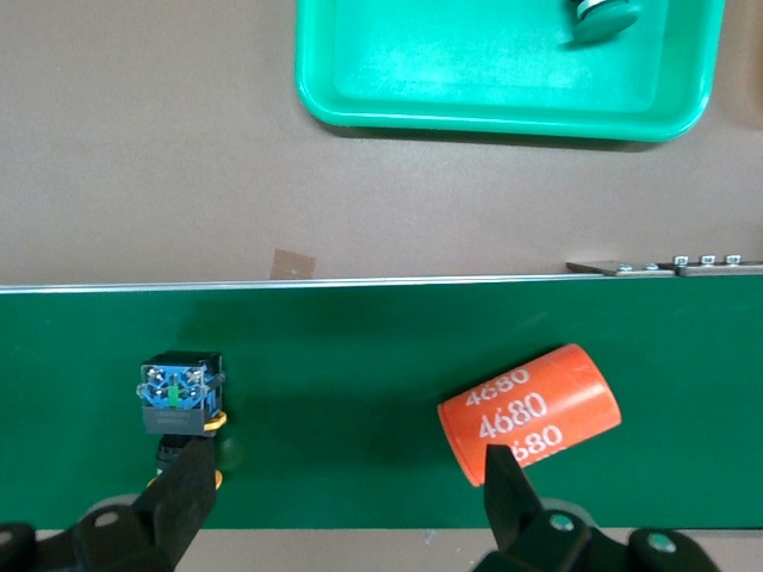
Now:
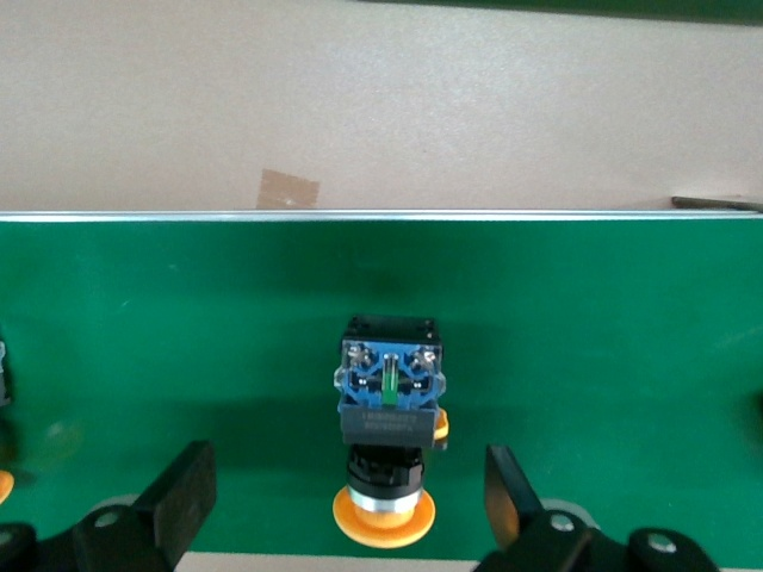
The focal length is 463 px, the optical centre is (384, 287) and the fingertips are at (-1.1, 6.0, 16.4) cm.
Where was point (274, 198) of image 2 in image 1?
[283, 269]
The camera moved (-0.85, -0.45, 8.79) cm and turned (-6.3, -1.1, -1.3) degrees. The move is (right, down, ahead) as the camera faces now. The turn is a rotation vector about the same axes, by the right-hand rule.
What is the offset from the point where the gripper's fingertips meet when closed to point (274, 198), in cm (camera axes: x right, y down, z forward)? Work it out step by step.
Match in image 1: (283, 269)
Lens distortion: small
Corrected for the turn = (283, 269) rotated by (6.3, 1.1, 1.3) degrees = (292, 216)
Disparity in x = 292 − 274 = 18 px
Pixels from centre = 292 − 384 = -92 px
Depth = (focal length × move right − pixels from centre × move ahead) ÷ disparity = (463 × (-0.85) − (-92) × 8.79) ÷ 18 = (-393.55 − (-808.68)) ÷ 18 = 415.13 ÷ 18 = 23.1 cm
Right of the camera = (x − centre x) × depth ÷ focal length = (274 − 384) × 23.1 ÷ 463 = -5.5 cm
Down from the camera = (y − centre y) × depth ÷ focal length = (198 − 287) × 23.1 ÷ 463 = -4.4 cm
Offset = (right, down, depth) − fingertips = (-5.5, -4.4, 23.1) − (-1.1, 6.0, 16.4) = (-4.4, -10.4, 6.7) cm
Between the fingers? no
